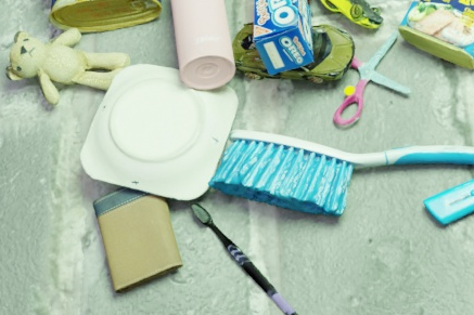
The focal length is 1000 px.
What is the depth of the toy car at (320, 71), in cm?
117.7
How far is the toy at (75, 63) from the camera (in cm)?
125.0
